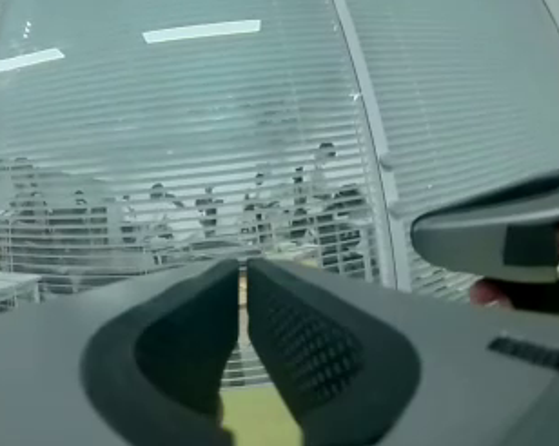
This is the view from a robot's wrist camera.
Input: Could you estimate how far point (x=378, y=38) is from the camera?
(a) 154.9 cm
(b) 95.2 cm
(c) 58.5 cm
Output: (c)
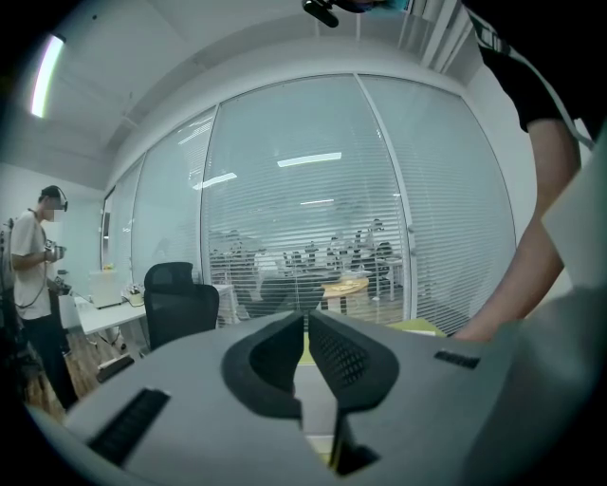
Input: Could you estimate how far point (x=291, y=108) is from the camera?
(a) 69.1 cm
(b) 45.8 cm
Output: (a)
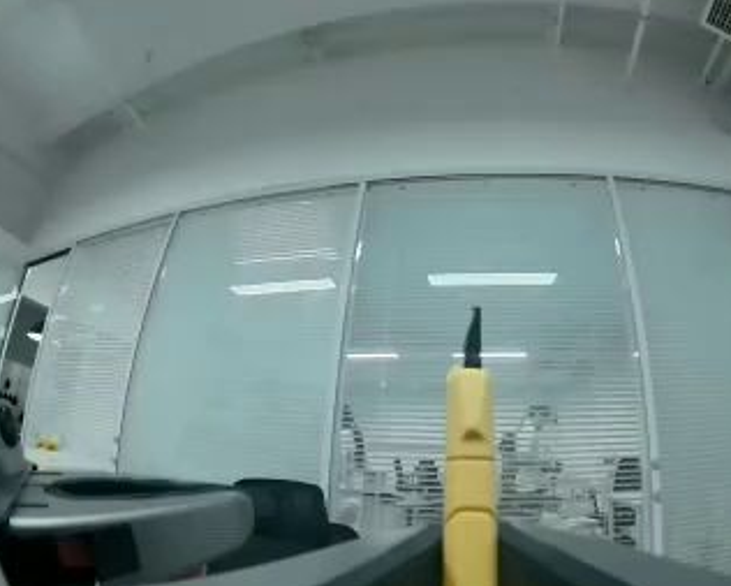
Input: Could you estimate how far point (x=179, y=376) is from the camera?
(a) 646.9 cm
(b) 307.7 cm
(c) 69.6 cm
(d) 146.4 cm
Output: (d)
